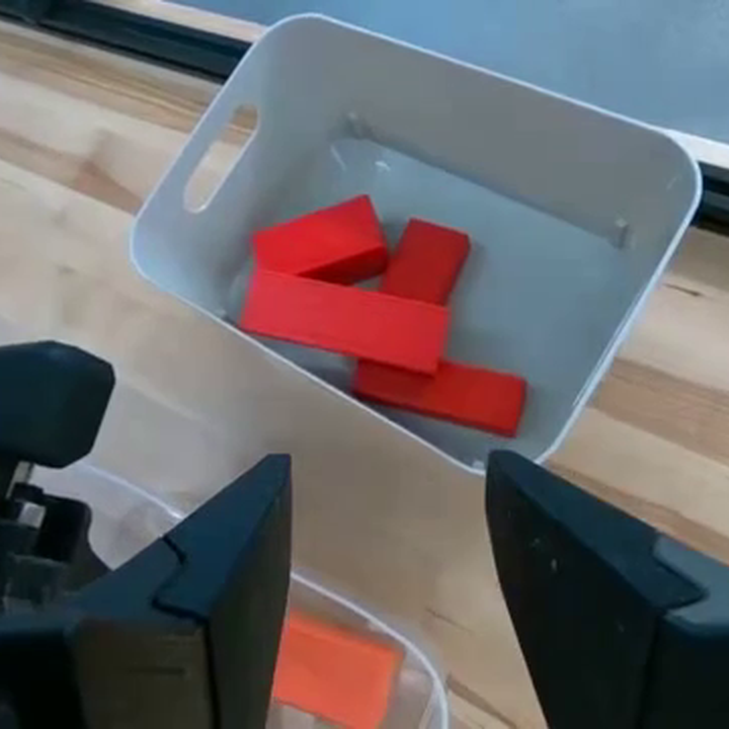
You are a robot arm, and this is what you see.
Q1. The red block at pixel (369, 325) — how long is it?
A1. Estimated 9.1 centimeters.

Q2. Determine the physical width of the red block at pixel (369, 325).
A2. The red block at pixel (369, 325): about 2.8 centimeters.

Q3. How far away does the red block at pixel (369, 325) sit from the point where this was shot?
A3. Close to 29.0 centimeters.

